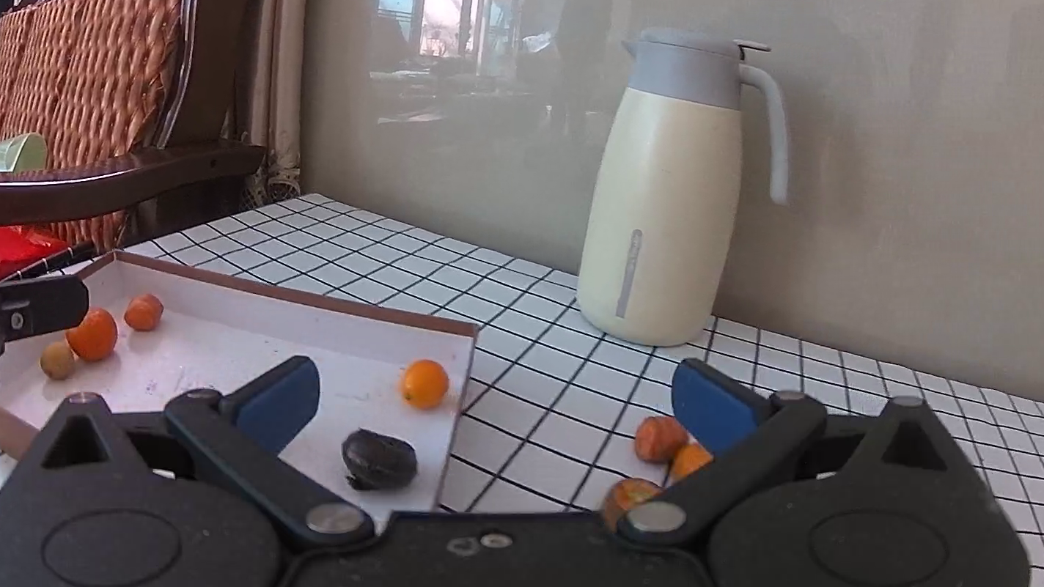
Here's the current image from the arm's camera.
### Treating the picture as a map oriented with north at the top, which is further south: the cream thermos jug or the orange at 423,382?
the orange

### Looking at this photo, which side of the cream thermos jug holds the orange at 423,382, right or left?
left

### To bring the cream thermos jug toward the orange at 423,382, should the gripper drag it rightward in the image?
no

